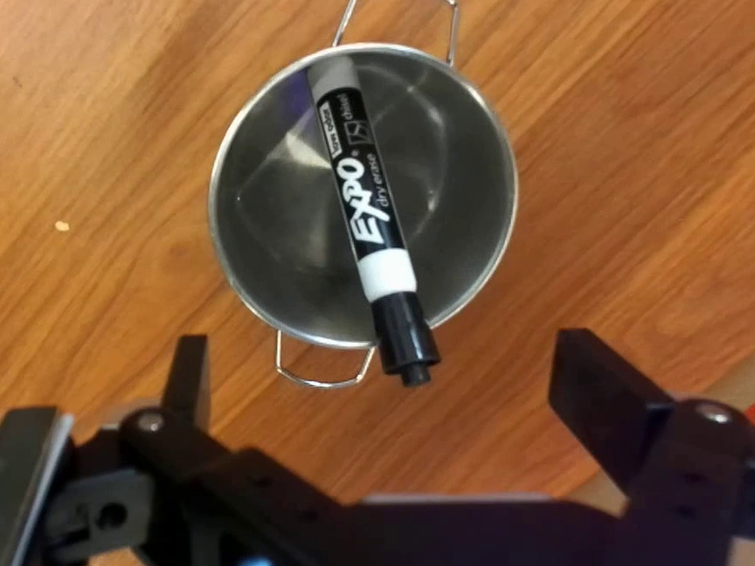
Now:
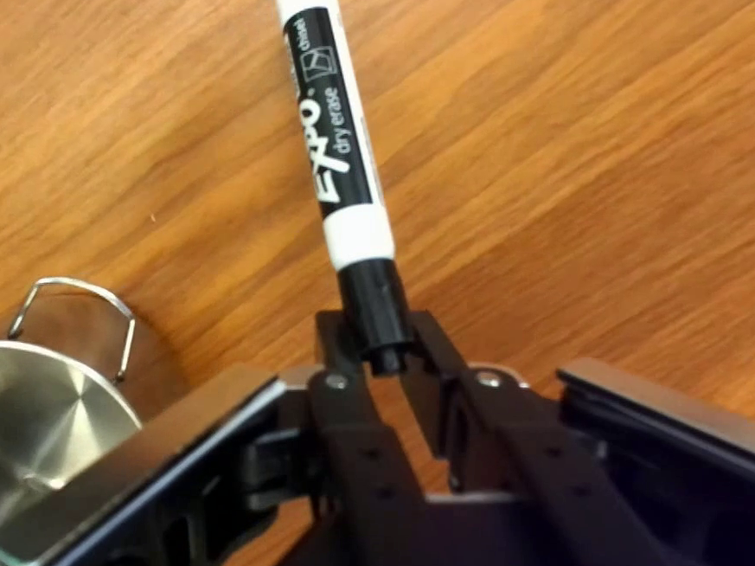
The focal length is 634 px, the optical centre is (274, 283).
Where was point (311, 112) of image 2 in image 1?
moved
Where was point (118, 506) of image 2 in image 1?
on the gripper
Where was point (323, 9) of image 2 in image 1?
moved
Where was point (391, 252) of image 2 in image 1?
moved
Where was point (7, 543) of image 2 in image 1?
on the gripper
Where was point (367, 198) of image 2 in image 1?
moved
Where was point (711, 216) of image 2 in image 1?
out of view
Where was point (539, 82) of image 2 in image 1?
out of view
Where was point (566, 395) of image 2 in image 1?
on the gripper
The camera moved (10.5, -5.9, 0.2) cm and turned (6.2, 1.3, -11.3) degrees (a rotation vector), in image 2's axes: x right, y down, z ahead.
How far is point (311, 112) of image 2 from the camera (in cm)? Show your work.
Match in image 1: it moved, so can't triangulate
Estimated depth ≈ 16.9 cm
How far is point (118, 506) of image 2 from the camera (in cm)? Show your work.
Match in image 1: it moves with the camera, so can't triangulate
Estimated depth ≈ 9.1 cm
